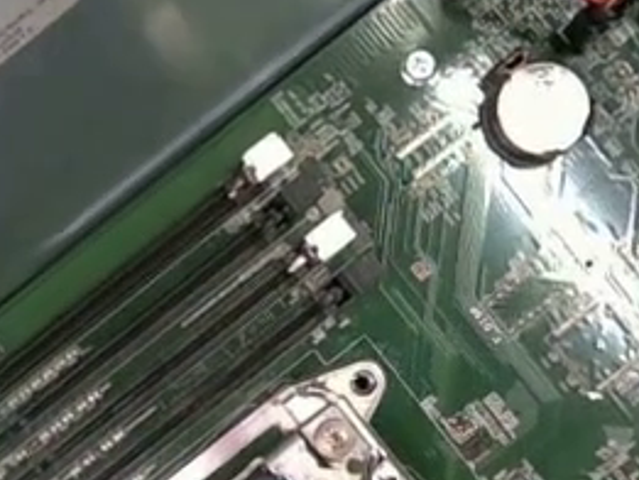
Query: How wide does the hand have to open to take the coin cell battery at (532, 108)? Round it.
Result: roughly 0.02 m
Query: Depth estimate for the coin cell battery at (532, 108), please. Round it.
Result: roughly 0.21 m
